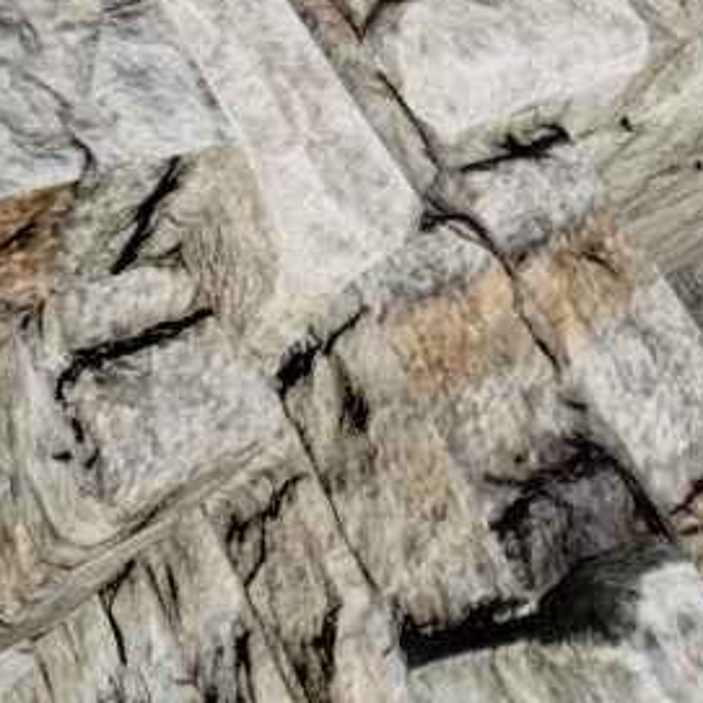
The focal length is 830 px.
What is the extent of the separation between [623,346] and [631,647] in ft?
1.74

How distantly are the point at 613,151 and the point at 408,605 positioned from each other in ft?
5.41

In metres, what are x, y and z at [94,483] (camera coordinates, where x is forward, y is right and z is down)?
(1.23, -0.39, 0.20)

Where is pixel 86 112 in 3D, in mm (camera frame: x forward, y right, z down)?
(1074, -365, -329)

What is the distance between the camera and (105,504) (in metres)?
1.24

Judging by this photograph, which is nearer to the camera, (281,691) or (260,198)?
(260,198)

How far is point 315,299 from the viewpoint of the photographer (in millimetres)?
1213

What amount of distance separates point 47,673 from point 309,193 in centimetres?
242

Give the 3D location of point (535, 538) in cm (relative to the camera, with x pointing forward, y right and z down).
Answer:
(115, 23, 24)

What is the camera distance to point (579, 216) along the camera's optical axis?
1.47 m

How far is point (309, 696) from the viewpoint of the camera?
161 cm

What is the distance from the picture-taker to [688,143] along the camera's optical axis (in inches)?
114

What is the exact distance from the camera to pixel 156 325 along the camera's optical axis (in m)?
1.35

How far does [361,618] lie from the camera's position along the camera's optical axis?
141cm

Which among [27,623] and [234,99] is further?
[27,623]

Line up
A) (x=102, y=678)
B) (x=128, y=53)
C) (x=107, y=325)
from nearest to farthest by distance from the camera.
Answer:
(x=128, y=53) → (x=107, y=325) → (x=102, y=678)

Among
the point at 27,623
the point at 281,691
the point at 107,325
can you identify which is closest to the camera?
the point at 107,325

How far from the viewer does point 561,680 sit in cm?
106

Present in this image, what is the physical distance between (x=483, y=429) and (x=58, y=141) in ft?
2.28

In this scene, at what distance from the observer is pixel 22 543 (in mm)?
1536

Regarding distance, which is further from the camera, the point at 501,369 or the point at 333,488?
the point at 333,488

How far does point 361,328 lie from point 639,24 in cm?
93

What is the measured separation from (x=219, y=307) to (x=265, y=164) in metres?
0.30
